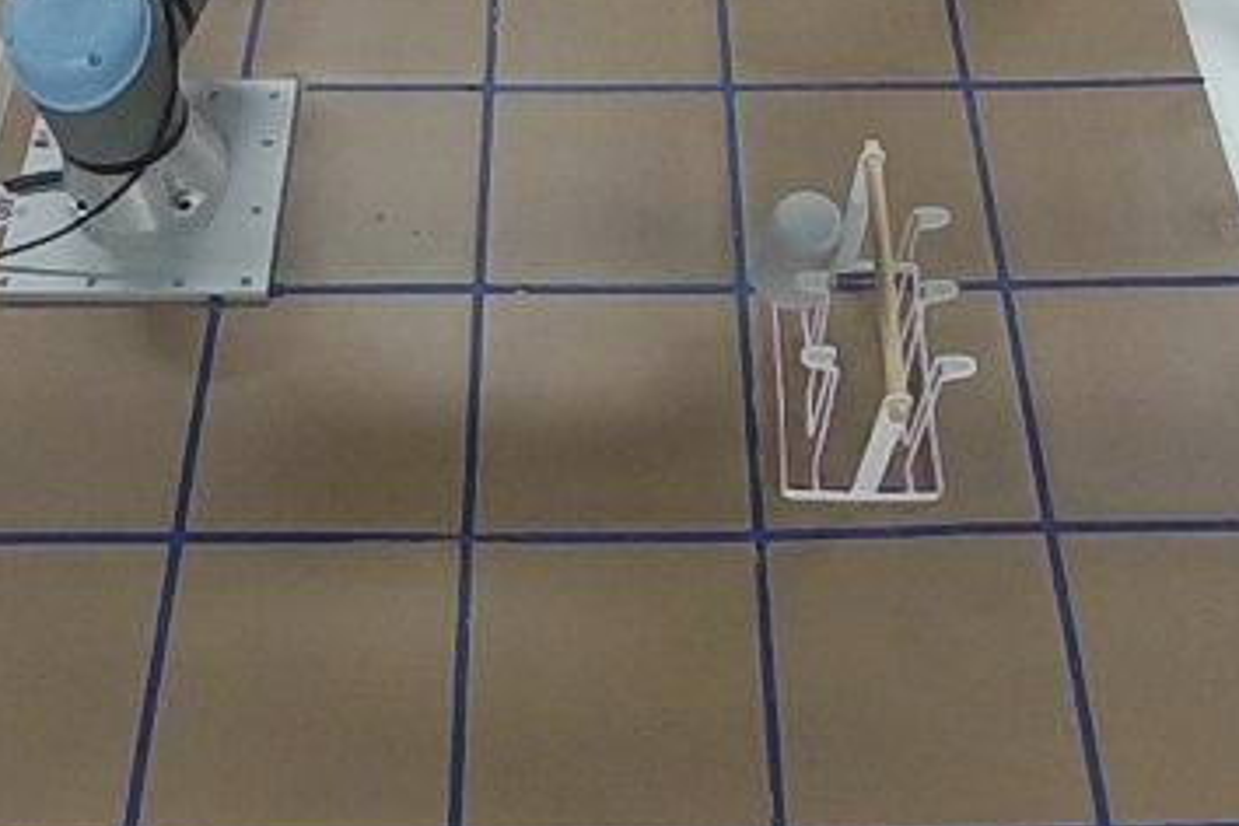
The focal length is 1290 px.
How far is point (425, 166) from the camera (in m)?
1.253
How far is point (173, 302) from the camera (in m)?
1.176
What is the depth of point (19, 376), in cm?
113.8
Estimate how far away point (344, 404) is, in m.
1.122
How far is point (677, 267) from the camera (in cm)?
119.0
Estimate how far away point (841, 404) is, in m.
1.118
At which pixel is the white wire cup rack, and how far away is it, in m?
(855, 383), 1.127 m
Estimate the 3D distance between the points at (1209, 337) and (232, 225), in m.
0.890
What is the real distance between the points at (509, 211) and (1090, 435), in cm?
55.7
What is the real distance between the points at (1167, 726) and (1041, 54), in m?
0.674
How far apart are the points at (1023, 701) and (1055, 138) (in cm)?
55.9
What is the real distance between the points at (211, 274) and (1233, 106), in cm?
106.5
